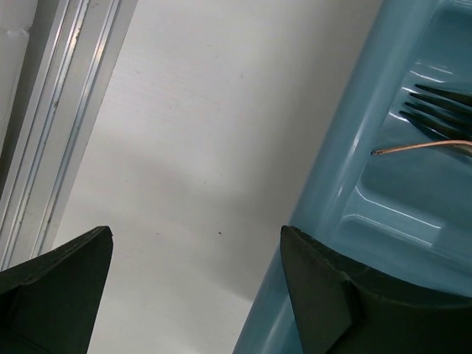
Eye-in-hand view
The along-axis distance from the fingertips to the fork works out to eight centimetres.
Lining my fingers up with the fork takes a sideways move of sixteen centimetres right.
